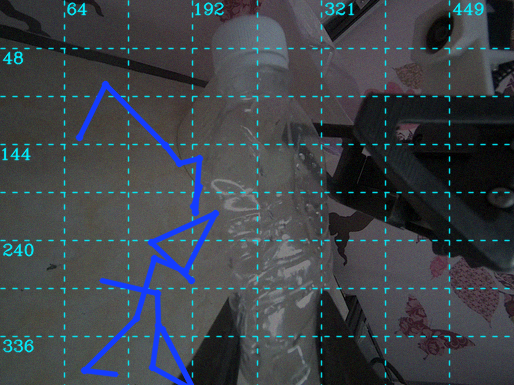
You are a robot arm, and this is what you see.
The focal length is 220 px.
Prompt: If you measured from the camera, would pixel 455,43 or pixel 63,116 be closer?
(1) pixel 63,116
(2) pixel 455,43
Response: 2

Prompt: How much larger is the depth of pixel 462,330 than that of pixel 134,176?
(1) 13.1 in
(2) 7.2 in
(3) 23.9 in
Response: 2

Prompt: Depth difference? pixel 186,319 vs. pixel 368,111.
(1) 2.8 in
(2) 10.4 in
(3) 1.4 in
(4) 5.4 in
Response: 2

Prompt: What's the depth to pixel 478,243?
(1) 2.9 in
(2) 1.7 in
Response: 1

